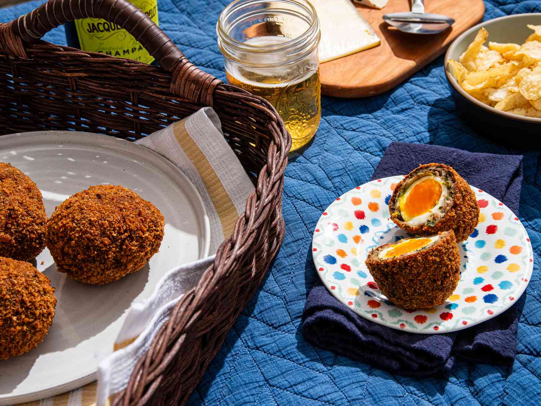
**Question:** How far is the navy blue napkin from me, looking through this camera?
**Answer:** 23.4 in

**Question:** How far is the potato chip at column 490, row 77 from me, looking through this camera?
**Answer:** 30.0 in

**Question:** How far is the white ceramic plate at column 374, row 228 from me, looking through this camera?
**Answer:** 26.7 in

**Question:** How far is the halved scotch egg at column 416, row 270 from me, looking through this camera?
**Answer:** 23.5 in

